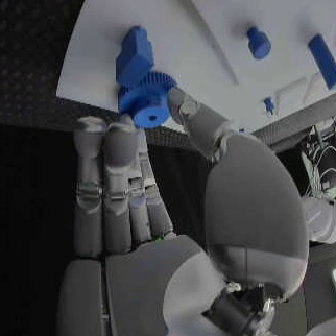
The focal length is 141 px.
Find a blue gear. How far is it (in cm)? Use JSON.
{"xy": [143, 84], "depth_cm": 10.2}
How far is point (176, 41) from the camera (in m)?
0.085
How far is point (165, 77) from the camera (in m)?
0.109
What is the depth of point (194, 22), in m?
0.073
